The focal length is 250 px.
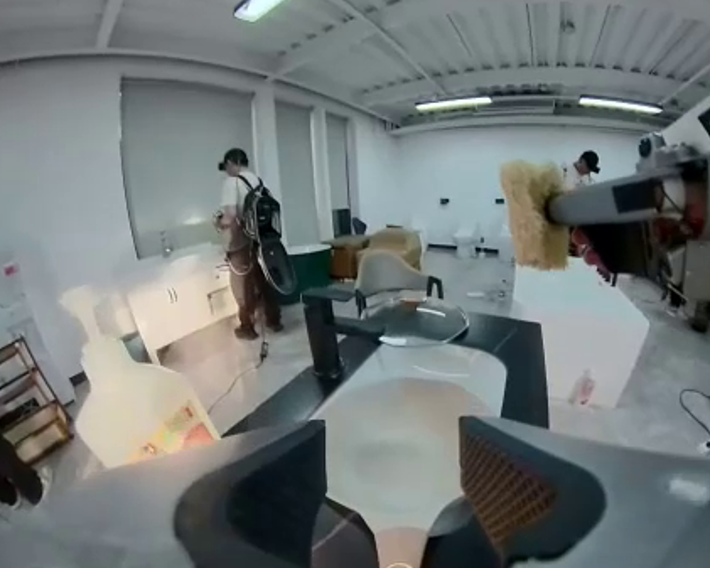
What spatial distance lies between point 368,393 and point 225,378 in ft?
5.59

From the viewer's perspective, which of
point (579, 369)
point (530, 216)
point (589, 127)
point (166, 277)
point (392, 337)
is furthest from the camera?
point (589, 127)

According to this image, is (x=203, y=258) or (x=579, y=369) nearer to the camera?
(x=579, y=369)

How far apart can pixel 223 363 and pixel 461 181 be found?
13.767 ft

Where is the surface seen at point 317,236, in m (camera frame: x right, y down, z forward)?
(-0.561, -0.709, 3.787)

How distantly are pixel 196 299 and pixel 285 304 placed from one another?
37.86 inches

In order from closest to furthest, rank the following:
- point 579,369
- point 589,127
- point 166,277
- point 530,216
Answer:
point 530,216, point 579,369, point 166,277, point 589,127

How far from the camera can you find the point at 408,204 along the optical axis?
4.58m

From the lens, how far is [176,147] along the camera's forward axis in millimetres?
2117

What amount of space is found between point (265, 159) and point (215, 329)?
2.00 metres

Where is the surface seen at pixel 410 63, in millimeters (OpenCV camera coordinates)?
(551, -2447, 2249)

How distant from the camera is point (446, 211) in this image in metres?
4.23

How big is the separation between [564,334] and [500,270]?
2.64m

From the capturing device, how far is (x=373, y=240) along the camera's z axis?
325.0 cm

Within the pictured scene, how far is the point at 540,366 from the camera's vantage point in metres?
0.43

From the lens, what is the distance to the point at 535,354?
1.538ft

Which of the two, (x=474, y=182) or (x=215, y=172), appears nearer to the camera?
(x=215, y=172)

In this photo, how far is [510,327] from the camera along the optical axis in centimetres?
58.4

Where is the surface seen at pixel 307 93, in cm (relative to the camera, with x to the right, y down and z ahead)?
(-68.1, -255.5, 297.0)

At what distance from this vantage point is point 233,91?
2398mm

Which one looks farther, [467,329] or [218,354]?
[218,354]

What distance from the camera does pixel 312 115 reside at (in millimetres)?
3194

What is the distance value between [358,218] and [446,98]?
2231 millimetres
